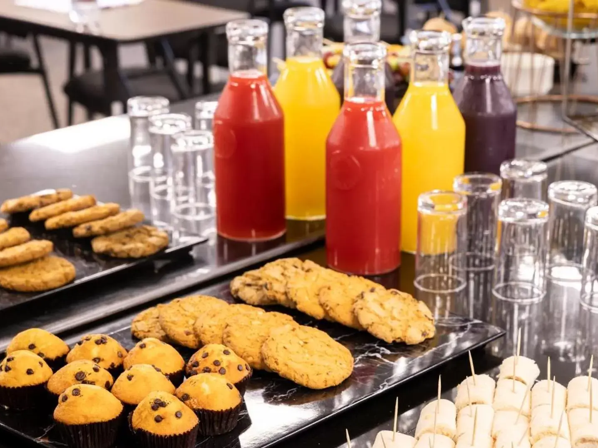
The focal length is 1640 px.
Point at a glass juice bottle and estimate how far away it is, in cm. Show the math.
Pixel: (364, 172)
Edge pixels: (364, 43), (364, 272)
Size in the image = 272 − 43 = 229 px
Real size ≈ 25.6 cm
Distance = focal length × real size / size in the image = 1640 × 25.6 / 229 = 183.3 cm
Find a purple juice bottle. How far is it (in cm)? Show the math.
Pixel: (487, 98)
Edge pixels: (481, 18), (492, 173)
Size in the image = √((492 − 481)² + (173 − 18)²) = 155 px
Real size ≈ 18.6 cm
Distance = focal length × real size / size in the image = 1640 × 18.6 / 155 = 196.8 cm
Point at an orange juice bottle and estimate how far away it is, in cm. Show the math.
Pixel: (427, 129)
Edge pixels: (415, 250), (435, 32)
Size in the image = √((435 − 415)² + (250 − 32)²) = 219 px
Real size ≈ 25.1 cm
Distance = focal length × real size / size in the image = 1640 × 25.1 / 219 = 188.0 cm
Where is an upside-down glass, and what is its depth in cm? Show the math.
Pixel: (141, 145)
Edge pixels: (136, 207), (145, 96)
Size in the image = √((145 − 136)² + (207 − 96)²) = 111 px
Real size ≈ 14.4 cm
Distance = focal length × real size / size in the image = 1640 × 14.4 / 111 = 212.8 cm
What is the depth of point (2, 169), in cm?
217.9
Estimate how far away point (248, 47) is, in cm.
186.5
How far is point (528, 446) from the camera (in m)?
1.45
